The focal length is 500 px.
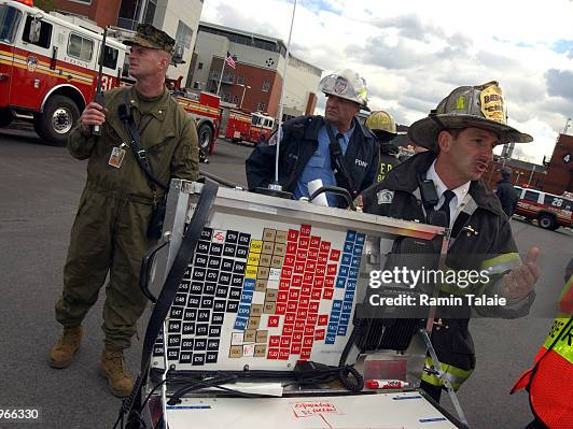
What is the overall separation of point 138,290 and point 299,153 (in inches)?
54.8

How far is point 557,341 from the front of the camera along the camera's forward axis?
1.85m

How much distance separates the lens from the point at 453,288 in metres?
1.95

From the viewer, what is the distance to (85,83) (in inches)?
471

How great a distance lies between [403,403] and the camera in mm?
1635

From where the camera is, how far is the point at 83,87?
1194cm

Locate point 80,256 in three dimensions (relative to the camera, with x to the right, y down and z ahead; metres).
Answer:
(-1.24, 0.25, 3.02)

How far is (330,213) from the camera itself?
157cm

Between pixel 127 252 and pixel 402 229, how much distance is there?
1865mm

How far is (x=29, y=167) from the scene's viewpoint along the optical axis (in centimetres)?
921

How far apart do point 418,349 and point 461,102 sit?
102 centimetres

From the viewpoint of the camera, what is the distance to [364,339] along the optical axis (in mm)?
1743

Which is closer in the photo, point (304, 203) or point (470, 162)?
point (304, 203)

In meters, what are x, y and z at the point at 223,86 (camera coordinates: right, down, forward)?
(-8.20, -16.70, 65.01)

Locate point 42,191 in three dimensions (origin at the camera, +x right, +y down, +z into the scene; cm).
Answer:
(-376, -35, 776)

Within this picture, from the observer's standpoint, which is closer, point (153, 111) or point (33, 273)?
point (153, 111)

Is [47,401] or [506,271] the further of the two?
[47,401]

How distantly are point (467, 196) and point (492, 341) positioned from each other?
4.24 meters

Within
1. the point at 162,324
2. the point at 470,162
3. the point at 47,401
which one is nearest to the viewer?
the point at 162,324

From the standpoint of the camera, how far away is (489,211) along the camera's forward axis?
6.70 feet

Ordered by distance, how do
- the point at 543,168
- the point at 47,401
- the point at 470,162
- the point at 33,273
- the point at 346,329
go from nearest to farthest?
the point at 346,329, the point at 470,162, the point at 47,401, the point at 33,273, the point at 543,168

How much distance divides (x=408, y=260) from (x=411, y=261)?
0.02 metres

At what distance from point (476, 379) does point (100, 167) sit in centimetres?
368
